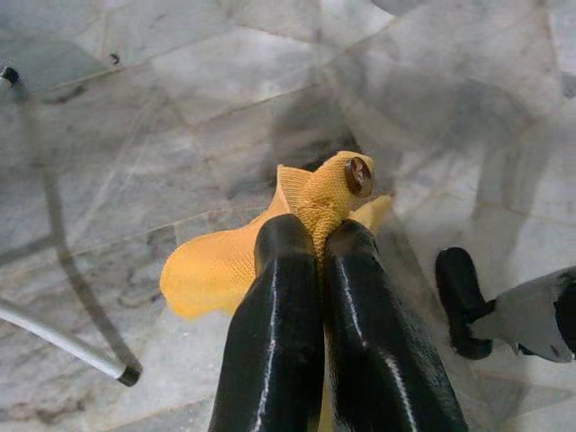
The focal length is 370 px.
Operator: Quick one: depth of the spot at pixel (13, 276)?
Robot: around 0.644 m
Operator: The spot at pixel (126, 159) to the spot at pixel (418, 58), how far?
Robot: around 0.585 m
Operator: The yellow cloth at pixel (226, 265) is how far from the camera?
Robot: around 0.122 m
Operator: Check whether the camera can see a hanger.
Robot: no
